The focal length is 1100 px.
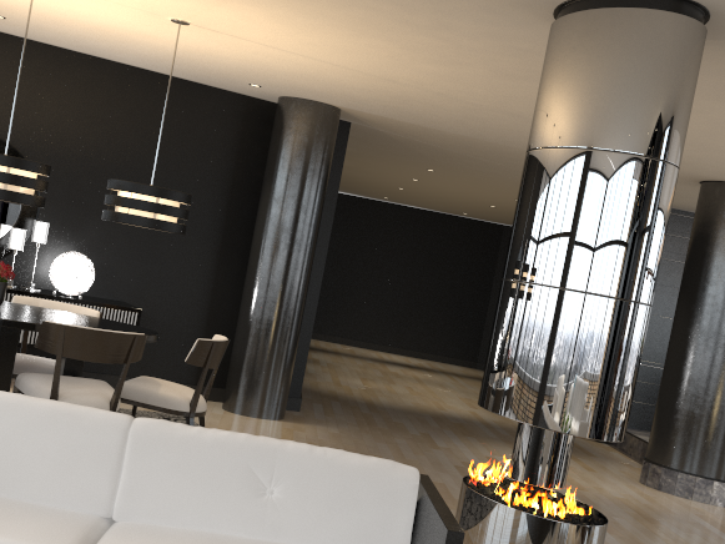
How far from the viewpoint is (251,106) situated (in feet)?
32.3

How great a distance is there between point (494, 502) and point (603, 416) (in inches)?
24.1

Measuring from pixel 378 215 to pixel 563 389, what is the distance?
15855 millimetres

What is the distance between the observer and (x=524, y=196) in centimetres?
495

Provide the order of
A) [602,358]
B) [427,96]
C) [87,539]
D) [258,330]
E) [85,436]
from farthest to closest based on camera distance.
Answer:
[258,330], [427,96], [602,358], [85,436], [87,539]

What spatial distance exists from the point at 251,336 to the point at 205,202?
128cm

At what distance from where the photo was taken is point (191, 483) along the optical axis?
350cm

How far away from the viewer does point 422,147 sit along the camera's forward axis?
36.8ft

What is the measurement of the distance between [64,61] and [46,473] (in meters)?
6.28

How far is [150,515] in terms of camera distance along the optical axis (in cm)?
350

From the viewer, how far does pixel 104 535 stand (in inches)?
128

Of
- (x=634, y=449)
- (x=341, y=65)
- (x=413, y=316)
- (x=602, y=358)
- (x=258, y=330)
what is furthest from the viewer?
(x=413, y=316)

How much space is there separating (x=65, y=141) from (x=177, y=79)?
1.10 m

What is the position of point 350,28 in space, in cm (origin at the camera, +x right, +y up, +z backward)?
(-7, 137, -630)

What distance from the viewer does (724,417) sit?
9254 mm

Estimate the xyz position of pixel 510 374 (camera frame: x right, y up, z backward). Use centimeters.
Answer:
(65, -45, -477)

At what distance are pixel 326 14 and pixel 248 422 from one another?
13.3 ft

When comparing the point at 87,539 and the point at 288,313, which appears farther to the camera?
the point at 288,313

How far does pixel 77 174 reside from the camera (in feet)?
30.3

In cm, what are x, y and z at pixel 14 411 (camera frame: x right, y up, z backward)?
(-111, -44, -351)

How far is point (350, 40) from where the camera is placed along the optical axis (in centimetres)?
665

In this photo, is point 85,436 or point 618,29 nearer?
point 85,436

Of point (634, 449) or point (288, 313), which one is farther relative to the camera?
point (634, 449)
